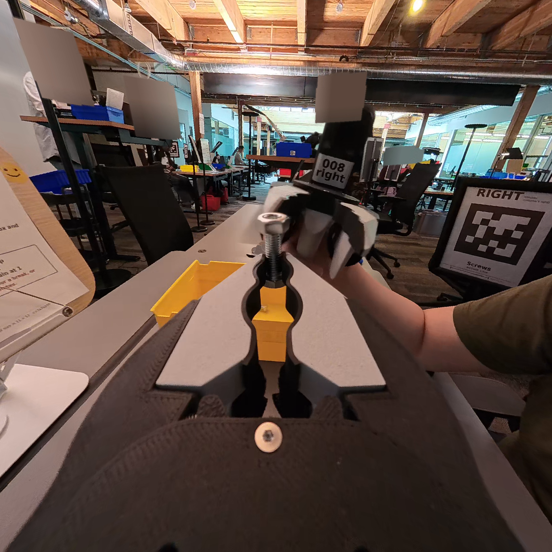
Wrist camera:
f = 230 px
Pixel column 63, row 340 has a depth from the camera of 17.1 inches.
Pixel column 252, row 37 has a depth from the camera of 191.6 inches.
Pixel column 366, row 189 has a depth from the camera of 83.6 inches.
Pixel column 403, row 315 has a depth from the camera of 14.4 inches.
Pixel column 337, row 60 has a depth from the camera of 192.6 inches.
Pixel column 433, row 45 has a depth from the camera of 171.6 inches.
